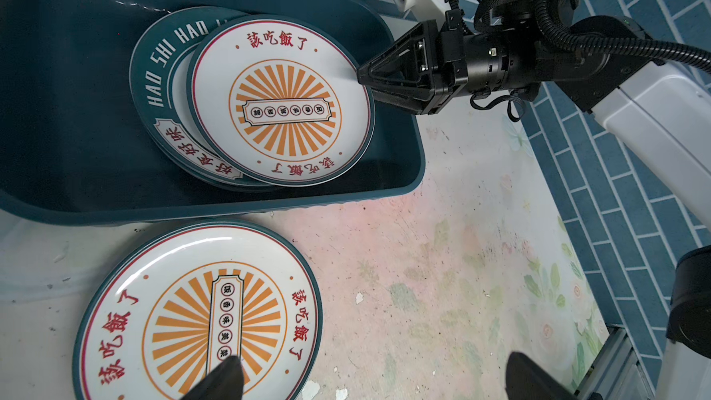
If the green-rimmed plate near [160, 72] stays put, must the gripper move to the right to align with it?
No.

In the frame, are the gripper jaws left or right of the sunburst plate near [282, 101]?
Right.

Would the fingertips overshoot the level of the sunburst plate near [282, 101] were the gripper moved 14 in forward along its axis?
Yes.

